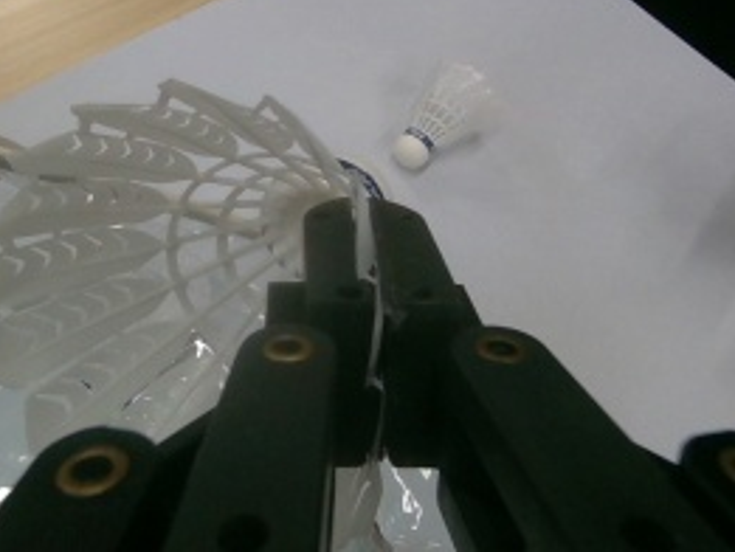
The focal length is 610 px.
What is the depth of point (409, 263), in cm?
9.2
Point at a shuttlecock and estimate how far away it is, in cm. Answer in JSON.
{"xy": [457, 94], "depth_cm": 43.2}
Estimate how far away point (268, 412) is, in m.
0.06
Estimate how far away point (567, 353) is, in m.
0.41
